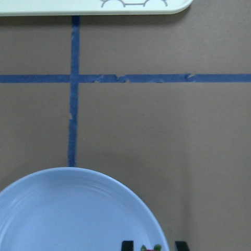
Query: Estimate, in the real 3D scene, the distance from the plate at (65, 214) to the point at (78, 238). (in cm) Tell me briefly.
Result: Looks like 2.8 cm.
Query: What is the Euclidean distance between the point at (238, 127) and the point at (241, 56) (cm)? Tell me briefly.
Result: roughly 8.2 cm
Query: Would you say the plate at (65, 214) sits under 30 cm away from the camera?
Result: yes
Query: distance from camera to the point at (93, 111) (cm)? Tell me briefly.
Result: Roughly 27.4 cm from the viewpoint.
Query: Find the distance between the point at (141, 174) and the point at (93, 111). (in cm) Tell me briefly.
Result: approx 8.9 cm
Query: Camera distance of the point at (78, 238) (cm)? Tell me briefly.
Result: 25.5 cm from the camera.
